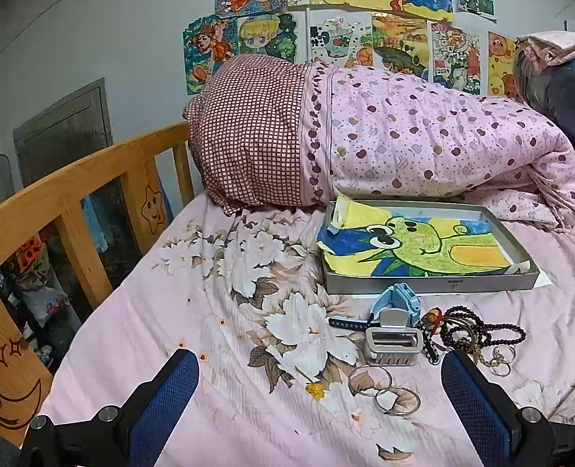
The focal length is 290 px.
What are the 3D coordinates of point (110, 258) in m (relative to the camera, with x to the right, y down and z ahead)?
(-1.111, 0.118, 1.562)

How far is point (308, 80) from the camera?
1.969ft

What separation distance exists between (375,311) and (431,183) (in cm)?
31.7

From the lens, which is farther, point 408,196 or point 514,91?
point 514,91

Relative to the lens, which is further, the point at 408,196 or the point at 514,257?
the point at 408,196

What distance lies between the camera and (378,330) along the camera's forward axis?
0.281m

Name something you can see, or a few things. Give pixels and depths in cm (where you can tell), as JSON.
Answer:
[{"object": "blue watch", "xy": [398, 303]}, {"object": "pink floral bedsheet", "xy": [240, 461], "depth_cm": 18.3}]

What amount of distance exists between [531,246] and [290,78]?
63.6 cm

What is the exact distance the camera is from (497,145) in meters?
0.449

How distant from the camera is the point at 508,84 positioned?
3.248ft

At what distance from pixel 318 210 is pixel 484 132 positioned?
0.396m

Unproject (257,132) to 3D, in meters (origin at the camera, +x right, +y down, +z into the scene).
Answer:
(-0.063, -0.207, 0.566)

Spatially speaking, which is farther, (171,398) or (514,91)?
(514,91)

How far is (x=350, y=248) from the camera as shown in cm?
48.0

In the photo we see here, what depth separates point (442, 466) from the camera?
15.2 cm

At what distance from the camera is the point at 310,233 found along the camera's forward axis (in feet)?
1.781

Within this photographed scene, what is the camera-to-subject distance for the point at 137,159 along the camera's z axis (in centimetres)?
49.6

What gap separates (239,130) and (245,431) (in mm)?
541
